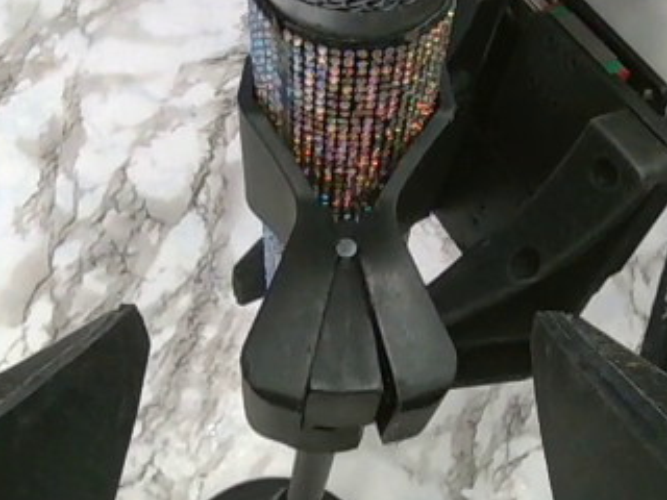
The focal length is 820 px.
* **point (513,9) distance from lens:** 22.0 centimetres
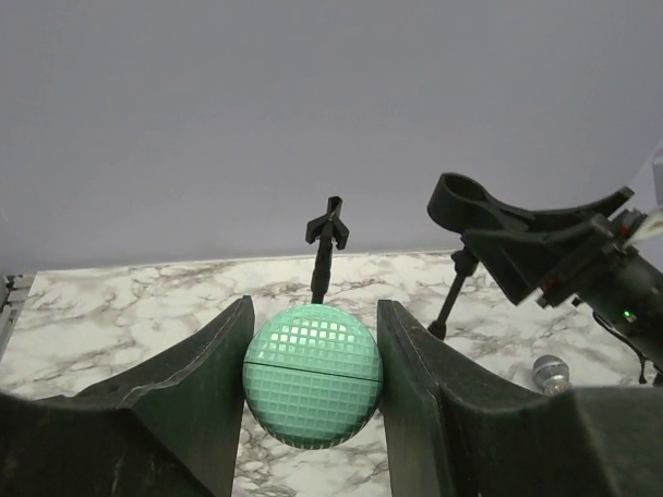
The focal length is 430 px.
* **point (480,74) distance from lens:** 66.3 centimetres
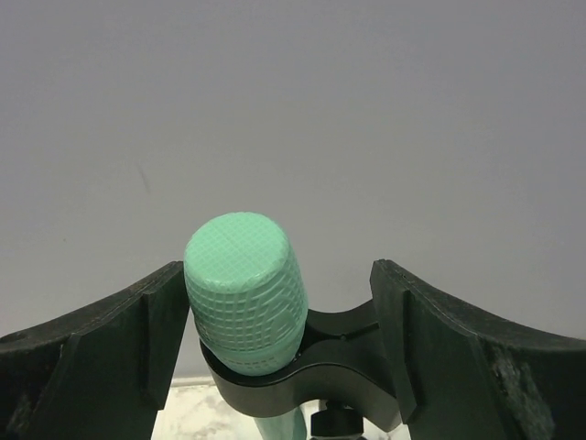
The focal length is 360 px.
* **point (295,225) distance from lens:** 29.8 centimetres
